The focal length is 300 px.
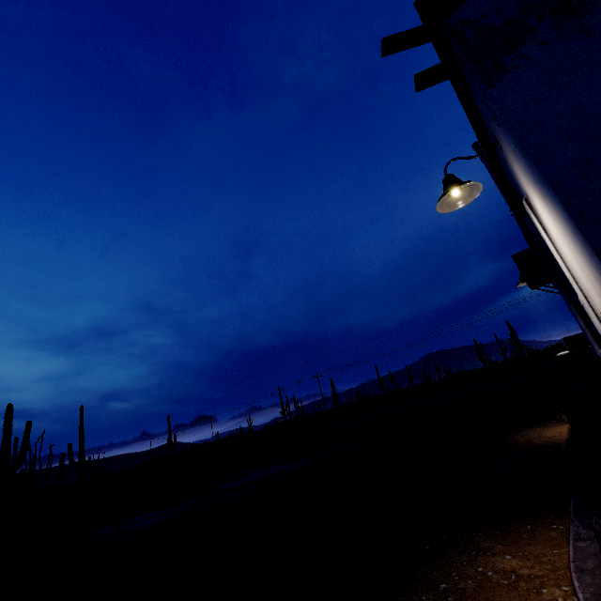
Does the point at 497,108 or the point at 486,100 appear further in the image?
the point at 486,100

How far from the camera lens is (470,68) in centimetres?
209

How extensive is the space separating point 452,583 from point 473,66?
4.24 m

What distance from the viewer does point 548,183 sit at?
1.68m

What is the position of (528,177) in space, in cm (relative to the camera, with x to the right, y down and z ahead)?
(172, -93, 227)

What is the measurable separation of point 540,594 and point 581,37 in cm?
382

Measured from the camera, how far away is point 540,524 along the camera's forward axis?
11.0 feet

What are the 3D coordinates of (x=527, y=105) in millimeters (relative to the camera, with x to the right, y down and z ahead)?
(1338, -1149, 1772)

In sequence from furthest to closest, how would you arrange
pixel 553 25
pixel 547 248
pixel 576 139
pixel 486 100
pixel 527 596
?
1. pixel 547 248
2. pixel 527 596
3. pixel 486 100
4. pixel 553 25
5. pixel 576 139

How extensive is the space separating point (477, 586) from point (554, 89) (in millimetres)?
3838

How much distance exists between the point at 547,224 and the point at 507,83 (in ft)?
4.87

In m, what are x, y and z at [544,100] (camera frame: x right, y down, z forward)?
(1.40, -1.15, 1.72)

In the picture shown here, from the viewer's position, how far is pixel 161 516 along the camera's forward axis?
1173 centimetres

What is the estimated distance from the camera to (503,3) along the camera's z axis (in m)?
1.91

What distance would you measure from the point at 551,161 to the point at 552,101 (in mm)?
347

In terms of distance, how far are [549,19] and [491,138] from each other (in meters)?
1.63

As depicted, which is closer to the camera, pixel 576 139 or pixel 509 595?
pixel 576 139

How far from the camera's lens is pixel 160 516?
38.0ft

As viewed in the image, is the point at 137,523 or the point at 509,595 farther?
the point at 137,523

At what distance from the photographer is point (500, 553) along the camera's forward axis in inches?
118

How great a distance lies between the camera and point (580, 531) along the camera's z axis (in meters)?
2.89

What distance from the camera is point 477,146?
184 inches

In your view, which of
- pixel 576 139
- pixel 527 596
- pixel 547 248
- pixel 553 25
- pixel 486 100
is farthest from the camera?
pixel 547 248
